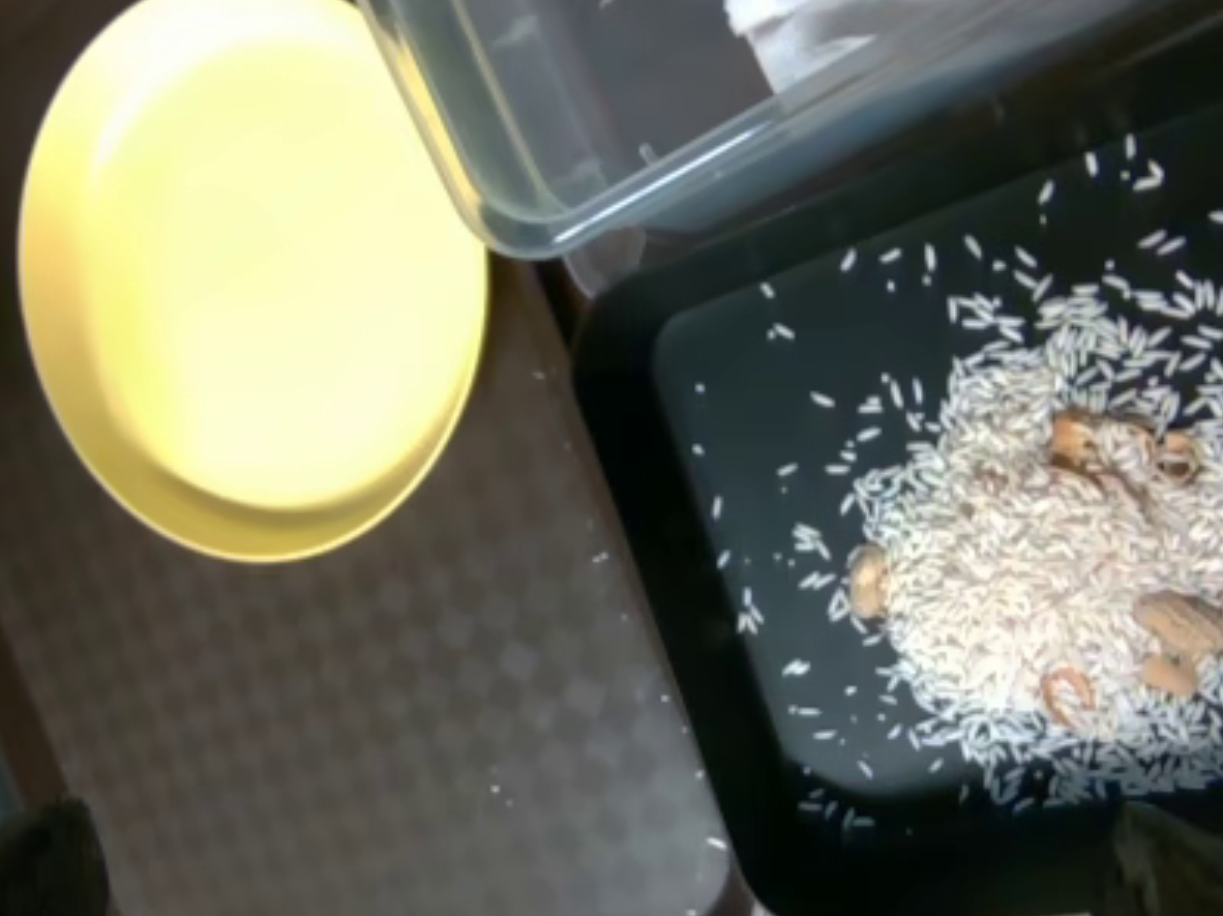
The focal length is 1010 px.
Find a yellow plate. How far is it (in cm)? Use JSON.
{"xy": [246, 246], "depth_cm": 34.0}
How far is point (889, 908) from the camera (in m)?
0.29
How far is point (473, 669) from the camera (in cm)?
34.0
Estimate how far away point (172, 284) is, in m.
0.35
